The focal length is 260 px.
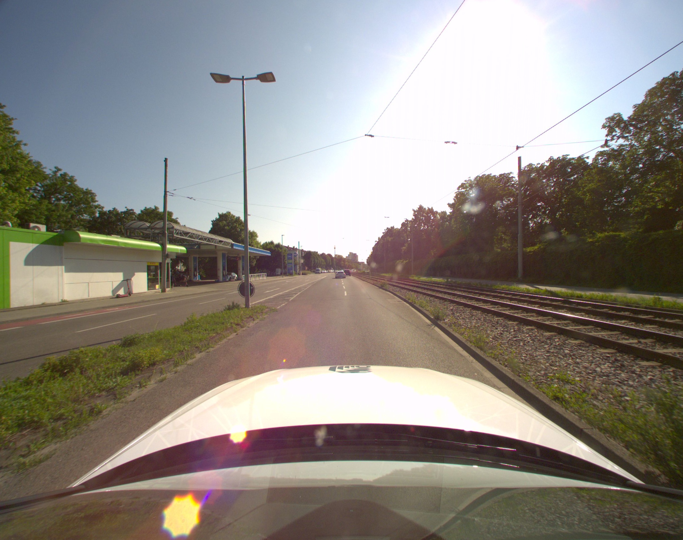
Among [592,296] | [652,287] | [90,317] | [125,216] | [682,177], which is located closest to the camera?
[90,317]

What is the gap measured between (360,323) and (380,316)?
1.32m

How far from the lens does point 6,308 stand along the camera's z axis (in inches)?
463

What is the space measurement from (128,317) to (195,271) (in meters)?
43.1

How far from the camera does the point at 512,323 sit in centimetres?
697

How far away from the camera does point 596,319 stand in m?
7.33

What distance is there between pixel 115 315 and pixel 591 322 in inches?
628

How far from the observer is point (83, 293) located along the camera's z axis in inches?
612

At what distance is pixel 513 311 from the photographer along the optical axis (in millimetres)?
9055

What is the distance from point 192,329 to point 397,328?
492 cm

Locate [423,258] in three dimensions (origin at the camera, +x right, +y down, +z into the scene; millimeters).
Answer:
(16002, -2179, 53189)

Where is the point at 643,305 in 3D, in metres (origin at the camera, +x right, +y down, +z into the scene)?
(10.27, 1.28, 8.83)

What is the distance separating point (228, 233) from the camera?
60891mm

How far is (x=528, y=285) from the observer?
1771cm

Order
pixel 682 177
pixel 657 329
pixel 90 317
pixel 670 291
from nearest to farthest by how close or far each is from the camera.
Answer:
pixel 657 329
pixel 90 317
pixel 670 291
pixel 682 177

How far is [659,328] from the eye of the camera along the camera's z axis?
614 cm

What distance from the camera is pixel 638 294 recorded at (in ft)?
37.2

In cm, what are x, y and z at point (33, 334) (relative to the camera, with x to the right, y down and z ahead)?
(-866, 180, 707)

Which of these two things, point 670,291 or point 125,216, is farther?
point 125,216

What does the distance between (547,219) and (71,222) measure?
68.1m

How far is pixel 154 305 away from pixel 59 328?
18.4 ft

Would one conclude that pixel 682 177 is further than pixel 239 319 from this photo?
Yes

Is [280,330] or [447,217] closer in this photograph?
[280,330]
